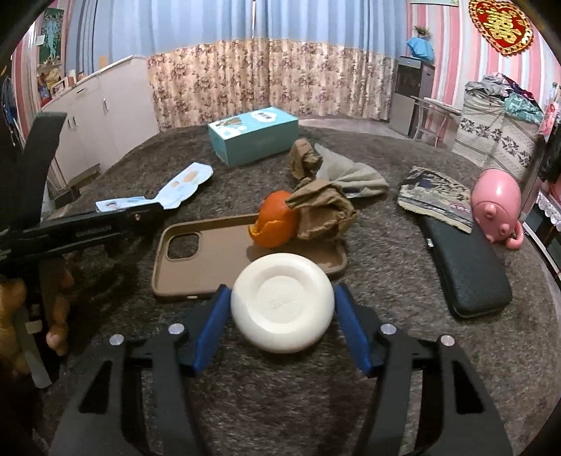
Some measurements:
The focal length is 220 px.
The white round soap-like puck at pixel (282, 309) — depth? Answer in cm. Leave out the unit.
10.6
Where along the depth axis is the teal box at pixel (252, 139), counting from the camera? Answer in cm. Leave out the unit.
25.0
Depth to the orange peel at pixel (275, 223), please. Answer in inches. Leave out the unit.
5.8
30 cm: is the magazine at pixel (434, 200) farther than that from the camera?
No
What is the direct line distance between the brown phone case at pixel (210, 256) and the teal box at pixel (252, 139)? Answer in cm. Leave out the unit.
16.0
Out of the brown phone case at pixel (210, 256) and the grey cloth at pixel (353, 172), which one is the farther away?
grey cloth
